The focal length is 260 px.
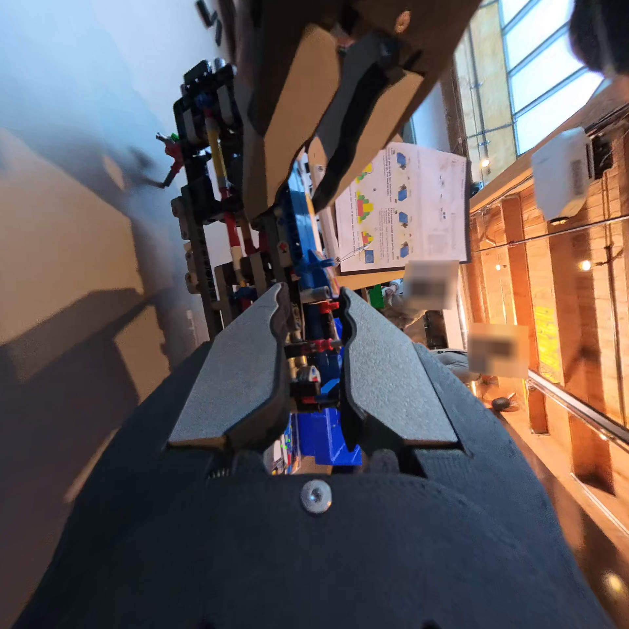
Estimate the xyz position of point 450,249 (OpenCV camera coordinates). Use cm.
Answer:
(37.5, -17.8, 72.6)

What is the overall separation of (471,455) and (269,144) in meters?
0.137

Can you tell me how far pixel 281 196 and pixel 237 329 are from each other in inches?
3.70

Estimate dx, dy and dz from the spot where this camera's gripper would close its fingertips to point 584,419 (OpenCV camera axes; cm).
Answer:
(349.2, 137.1, 325.8)

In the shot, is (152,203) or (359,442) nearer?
(359,442)

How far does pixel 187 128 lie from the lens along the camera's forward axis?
18.7 centimetres

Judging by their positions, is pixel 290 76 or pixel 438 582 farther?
pixel 290 76

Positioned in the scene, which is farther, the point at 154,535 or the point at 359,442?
the point at 359,442

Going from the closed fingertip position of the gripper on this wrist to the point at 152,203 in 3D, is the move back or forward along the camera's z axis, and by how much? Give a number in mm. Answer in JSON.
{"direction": "forward", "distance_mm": 50}

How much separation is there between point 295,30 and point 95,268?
15.4 cm

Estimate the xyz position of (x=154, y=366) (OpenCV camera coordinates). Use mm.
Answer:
(-109, 36, 180)

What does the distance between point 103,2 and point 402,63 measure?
230mm

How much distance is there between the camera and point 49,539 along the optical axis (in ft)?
0.376

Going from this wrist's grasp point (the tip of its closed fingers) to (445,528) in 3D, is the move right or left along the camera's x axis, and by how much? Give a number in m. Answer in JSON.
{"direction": "right", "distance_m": 0.023}

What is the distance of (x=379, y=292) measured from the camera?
213.9 cm

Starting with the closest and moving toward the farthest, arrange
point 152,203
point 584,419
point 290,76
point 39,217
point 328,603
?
point 328,603 < point 290,76 < point 39,217 < point 152,203 < point 584,419

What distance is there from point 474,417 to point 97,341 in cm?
18.1

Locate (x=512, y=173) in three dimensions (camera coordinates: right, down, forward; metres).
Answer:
(2.889, -2.059, 3.844)

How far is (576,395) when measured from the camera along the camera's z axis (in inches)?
155.41

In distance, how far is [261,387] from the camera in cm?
7.7

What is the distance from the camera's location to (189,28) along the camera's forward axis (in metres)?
0.293

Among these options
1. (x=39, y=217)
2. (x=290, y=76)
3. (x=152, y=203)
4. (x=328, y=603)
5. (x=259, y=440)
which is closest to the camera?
(x=328, y=603)

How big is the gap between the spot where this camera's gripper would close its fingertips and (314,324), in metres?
0.036

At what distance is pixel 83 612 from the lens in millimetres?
37

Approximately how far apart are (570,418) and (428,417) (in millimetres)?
5752

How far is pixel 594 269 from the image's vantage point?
3.399m

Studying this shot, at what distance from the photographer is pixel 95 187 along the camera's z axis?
0.528ft
